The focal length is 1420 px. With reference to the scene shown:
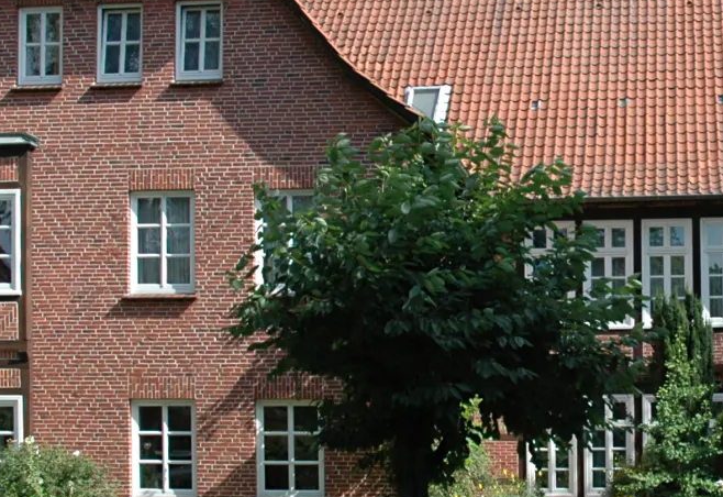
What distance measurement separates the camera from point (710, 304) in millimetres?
24711

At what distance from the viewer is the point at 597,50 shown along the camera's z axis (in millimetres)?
27444

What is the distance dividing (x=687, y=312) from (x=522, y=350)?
1100 cm

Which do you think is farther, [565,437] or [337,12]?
[337,12]

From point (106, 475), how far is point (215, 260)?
3.65m

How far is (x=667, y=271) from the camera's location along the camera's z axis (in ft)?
81.4

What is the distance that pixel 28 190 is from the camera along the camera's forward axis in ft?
73.4

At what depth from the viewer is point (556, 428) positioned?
12.2 metres

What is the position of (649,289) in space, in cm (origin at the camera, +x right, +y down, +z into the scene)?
(510, 73, 2475)

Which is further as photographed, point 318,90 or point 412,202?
point 318,90

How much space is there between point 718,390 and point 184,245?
380 inches

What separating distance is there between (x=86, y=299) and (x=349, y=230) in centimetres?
1122

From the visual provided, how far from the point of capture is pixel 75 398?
22.3 m

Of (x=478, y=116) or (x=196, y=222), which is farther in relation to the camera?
(x=478, y=116)

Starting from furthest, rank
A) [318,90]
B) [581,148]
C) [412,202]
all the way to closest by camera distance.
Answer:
[581,148] → [318,90] → [412,202]

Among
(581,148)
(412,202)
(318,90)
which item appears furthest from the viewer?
(581,148)

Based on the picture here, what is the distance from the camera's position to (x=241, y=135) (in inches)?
852

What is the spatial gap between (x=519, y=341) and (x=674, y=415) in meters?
11.2

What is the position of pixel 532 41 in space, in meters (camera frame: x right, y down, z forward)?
(3.37, -4.11, 27.88)

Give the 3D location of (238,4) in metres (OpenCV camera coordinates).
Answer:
(-1.81, -3.65, 21.65)

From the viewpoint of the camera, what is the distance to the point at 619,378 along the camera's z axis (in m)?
11.9

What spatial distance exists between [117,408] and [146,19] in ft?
19.3

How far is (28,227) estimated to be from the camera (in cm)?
2236
